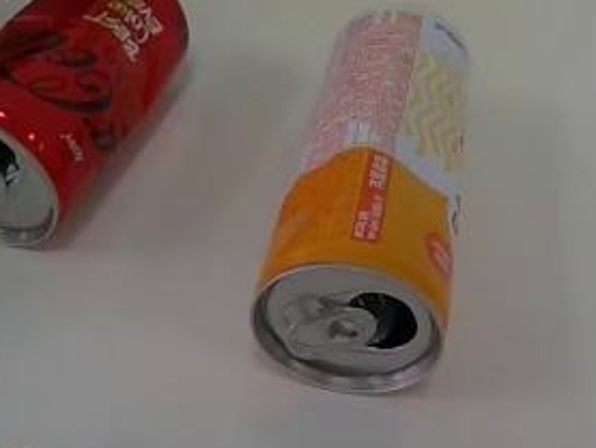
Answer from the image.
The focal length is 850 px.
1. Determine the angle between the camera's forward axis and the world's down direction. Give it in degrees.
44°
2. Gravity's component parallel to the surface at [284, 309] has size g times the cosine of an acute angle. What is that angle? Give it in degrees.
2°
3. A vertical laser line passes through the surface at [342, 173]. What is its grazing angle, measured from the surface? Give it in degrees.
65°
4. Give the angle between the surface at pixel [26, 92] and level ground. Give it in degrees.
23°
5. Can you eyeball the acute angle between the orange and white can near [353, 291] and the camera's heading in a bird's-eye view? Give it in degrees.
8°
